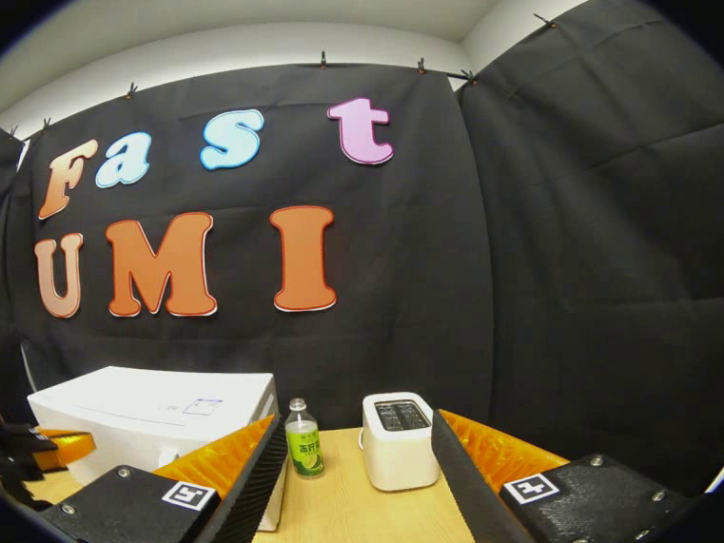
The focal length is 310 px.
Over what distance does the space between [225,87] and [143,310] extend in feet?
2.803

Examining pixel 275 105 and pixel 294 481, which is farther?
pixel 275 105

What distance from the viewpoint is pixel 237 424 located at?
32.5 centimetres

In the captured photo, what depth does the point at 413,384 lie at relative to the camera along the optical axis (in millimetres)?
812

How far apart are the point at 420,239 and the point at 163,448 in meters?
0.804

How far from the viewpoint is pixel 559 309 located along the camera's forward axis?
65.6 centimetres

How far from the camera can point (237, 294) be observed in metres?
0.750

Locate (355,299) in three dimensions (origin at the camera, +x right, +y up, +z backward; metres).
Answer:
(-0.017, -0.083, -0.802)

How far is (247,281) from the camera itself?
2.484 feet

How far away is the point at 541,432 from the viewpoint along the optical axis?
0.628m

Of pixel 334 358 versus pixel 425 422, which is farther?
pixel 334 358

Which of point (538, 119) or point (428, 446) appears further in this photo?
point (538, 119)

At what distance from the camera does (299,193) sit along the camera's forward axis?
0.797 metres

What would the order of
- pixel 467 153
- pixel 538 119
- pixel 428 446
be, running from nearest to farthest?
pixel 428 446
pixel 538 119
pixel 467 153

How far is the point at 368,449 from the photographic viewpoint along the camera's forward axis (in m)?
0.460

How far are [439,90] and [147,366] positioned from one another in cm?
142.4

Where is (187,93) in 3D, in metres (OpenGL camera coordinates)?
(-0.591, 0.708, -0.747)

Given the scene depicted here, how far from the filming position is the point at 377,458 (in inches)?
16.35

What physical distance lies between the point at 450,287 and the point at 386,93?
75.9cm

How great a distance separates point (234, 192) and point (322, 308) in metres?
0.438

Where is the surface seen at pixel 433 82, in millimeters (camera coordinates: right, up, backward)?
(273, 808, -910)

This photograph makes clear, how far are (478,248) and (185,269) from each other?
845 millimetres

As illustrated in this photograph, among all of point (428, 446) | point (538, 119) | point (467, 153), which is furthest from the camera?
point (467, 153)
